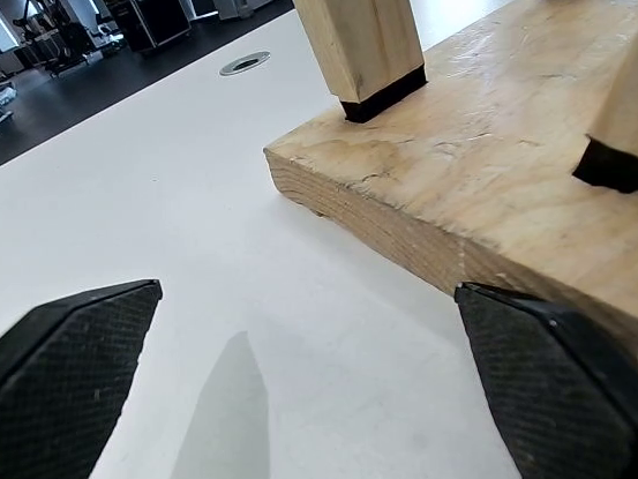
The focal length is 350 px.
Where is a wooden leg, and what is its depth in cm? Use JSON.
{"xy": [358, 20], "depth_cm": 14.3}
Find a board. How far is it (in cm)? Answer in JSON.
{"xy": [456, 184], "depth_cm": 11.0}
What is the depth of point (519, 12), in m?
0.21
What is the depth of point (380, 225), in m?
0.12
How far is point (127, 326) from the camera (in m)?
0.08
